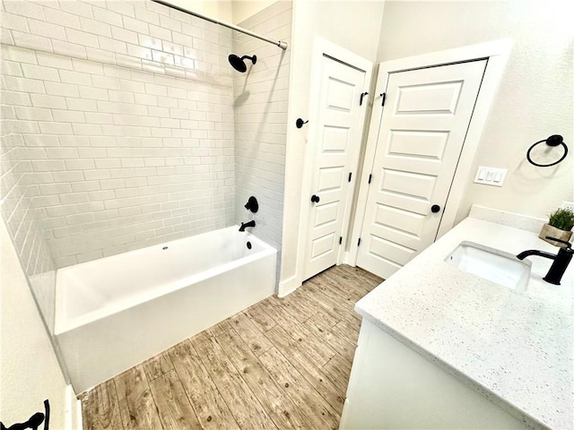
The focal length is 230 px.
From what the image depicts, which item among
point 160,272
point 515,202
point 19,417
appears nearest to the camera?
point 19,417

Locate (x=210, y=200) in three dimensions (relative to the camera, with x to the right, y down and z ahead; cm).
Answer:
(-75, -15, 223)

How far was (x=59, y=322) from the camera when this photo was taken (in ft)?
3.85

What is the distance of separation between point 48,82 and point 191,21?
1.03m

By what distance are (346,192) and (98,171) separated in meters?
2.06

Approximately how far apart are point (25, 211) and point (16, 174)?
23cm

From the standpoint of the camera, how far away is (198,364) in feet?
4.76

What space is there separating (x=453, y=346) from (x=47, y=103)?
2.29 meters

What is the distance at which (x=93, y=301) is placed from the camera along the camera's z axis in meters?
1.68

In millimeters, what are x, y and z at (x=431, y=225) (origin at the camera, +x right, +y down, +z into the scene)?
(1243, 89, 1941)

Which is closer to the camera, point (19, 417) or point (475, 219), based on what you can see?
point (19, 417)

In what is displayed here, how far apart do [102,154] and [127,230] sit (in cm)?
60

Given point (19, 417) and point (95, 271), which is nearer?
point (19, 417)

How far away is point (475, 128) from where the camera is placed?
160 centimetres

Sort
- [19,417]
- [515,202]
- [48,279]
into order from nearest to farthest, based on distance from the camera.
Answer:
[19,417] < [48,279] < [515,202]

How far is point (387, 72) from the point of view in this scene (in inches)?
75.2

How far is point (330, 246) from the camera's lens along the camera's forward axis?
2404mm

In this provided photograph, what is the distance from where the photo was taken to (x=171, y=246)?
80.5 inches

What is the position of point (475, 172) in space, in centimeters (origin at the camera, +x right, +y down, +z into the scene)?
(142, -32, 170)

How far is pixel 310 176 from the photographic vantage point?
6.17ft

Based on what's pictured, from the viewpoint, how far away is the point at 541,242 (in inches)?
53.8

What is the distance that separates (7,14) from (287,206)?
186cm
